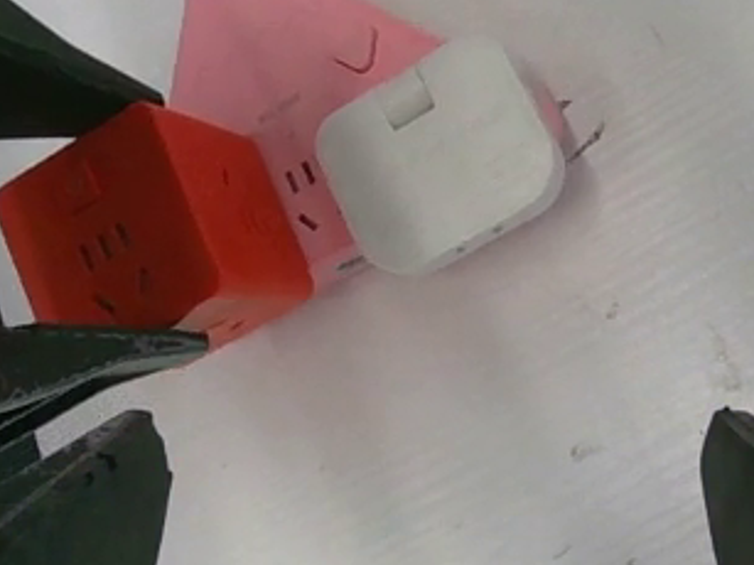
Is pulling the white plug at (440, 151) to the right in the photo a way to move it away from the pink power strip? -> yes
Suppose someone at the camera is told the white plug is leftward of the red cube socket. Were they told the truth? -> no
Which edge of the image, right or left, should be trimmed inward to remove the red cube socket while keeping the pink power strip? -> left
